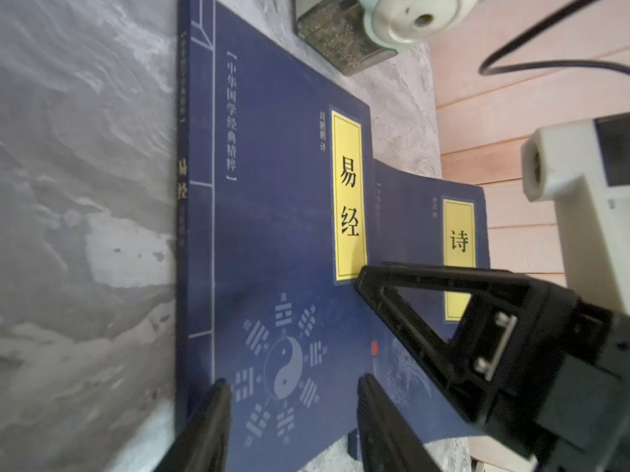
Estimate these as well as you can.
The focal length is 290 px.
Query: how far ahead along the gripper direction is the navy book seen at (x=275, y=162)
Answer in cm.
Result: About 6.3 centimetres.
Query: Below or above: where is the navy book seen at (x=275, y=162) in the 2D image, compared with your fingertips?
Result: Above.
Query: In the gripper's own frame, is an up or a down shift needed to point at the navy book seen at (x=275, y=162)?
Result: Up.
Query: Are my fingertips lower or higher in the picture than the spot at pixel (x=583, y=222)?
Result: Lower.
